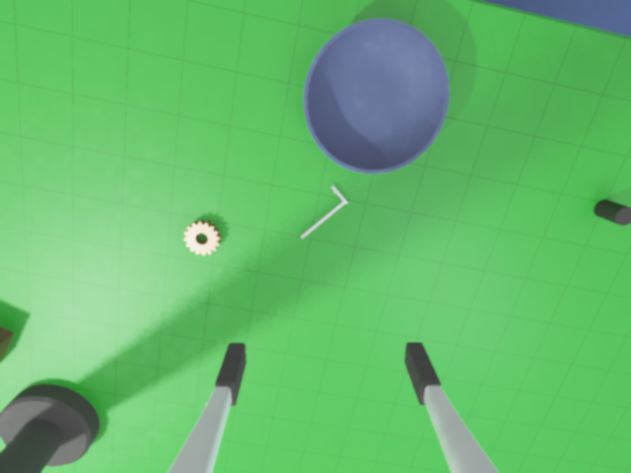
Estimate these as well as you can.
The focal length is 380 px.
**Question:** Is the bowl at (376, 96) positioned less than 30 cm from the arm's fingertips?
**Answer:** Yep

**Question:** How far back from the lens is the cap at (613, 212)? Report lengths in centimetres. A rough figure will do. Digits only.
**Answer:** 31

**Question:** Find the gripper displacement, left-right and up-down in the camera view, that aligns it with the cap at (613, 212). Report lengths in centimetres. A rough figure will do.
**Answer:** right 24 and up 1

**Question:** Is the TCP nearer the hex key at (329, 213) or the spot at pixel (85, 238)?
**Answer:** hex key at (329, 213)

